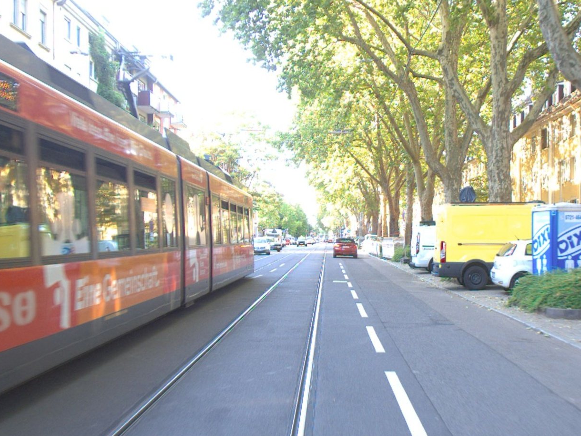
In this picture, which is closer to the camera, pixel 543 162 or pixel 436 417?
pixel 436 417

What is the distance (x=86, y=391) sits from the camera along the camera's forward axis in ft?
26.2

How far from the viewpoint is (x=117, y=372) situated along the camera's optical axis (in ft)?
29.9

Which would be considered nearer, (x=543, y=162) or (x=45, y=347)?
(x=45, y=347)

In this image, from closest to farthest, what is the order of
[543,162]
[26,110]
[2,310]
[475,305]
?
1. [2,310]
2. [26,110]
3. [475,305]
4. [543,162]

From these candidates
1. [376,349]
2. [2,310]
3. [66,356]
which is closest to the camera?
[2,310]

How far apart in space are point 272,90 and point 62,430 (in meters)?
34.6

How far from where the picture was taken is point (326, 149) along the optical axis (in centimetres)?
6569

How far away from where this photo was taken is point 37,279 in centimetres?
713

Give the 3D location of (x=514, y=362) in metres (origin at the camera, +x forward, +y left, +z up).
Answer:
(9.61, -2.86, -1.75)

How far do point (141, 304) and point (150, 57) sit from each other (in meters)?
7.91

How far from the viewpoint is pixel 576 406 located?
705 cm

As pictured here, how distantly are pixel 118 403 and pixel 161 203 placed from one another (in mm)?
5450

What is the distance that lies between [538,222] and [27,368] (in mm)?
14893

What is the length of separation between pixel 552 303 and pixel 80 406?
10343 mm

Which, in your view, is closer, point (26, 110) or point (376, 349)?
point (26, 110)

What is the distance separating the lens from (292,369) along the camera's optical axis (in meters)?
9.08

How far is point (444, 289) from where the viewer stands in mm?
23438

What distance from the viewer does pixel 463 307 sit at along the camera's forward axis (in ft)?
56.7

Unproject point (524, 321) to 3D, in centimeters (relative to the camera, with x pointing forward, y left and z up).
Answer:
(1417, -441, -186)

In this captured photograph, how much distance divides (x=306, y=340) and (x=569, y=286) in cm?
599

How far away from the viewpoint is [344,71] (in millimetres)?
40824

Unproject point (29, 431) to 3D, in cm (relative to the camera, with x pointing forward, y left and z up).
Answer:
(646, 214, -168)
